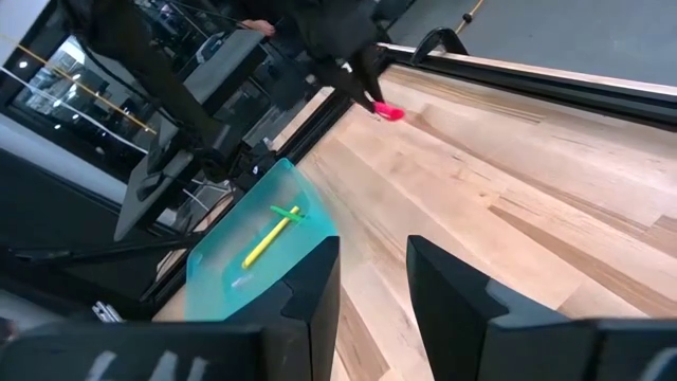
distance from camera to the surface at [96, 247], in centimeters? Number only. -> 63.7
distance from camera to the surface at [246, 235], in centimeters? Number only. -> 62.8
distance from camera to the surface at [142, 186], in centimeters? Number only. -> 109.9
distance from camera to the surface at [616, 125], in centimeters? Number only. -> 32.0
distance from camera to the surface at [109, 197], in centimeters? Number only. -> 318.2
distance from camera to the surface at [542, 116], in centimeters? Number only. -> 38.0
